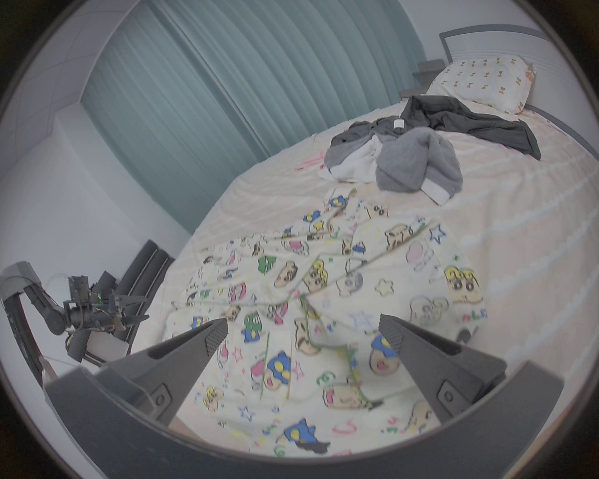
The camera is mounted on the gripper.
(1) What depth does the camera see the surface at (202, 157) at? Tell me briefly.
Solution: Estimated at 138.3 cm.
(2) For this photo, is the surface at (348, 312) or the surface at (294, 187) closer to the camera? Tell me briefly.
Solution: The surface at (348, 312) is in front.
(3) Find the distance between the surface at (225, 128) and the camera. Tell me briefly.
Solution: About 119.5 cm.
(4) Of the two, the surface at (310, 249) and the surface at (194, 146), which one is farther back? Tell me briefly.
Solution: The surface at (194, 146), it's more distant.
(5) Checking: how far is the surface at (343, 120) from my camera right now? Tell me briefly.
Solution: It's about 114.6 cm away.
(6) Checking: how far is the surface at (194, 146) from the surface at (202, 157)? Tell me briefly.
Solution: Estimated: 14.0 cm.
